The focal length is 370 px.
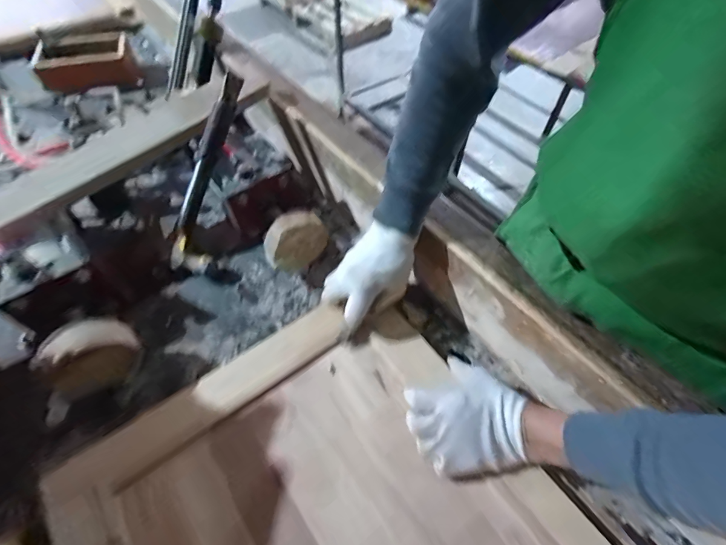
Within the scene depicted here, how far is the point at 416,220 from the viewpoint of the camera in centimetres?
44.7

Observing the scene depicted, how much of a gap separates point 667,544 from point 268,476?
42.4cm

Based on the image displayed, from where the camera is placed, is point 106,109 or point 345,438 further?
point 106,109

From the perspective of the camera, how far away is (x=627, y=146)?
212 mm

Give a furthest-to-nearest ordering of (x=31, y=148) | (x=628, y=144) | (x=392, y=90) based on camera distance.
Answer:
(x=392, y=90)
(x=31, y=148)
(x=628, y=144)

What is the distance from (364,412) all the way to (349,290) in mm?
147

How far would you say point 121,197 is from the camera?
64.6 centimetres

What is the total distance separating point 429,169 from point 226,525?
0.429 meters

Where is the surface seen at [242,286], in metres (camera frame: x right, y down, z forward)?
(-0.182, 0.021, 0.557)

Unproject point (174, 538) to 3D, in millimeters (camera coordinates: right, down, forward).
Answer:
(-189, 266, 368)

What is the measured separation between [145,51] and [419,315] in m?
0.984

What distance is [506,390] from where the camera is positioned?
40.9cm

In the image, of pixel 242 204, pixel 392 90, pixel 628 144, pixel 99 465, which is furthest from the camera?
pixel 392 90

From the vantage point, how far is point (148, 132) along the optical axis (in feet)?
1.740

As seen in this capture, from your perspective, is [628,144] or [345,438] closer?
[628,144]

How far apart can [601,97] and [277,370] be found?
1.398ft

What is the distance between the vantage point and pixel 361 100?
2006 millimetres

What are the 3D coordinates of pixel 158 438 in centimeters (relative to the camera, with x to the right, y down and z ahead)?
(-22.7, 18.4, 40.9)

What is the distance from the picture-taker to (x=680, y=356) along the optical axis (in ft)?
1.051

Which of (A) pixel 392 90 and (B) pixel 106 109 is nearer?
(B) pixel 106 109

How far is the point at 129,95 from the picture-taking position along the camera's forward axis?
819 millimetres

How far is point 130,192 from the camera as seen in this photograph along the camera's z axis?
65.4 cm

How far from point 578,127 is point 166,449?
0.513 meters
